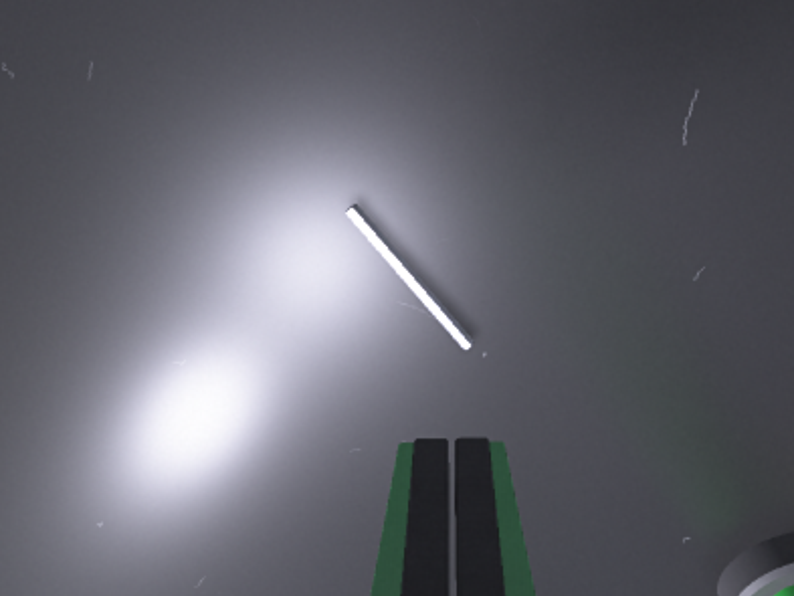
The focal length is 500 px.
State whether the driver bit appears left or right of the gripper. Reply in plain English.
For alignment with the driver bit, the direction of travel is left.

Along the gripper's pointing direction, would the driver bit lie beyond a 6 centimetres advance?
Yes

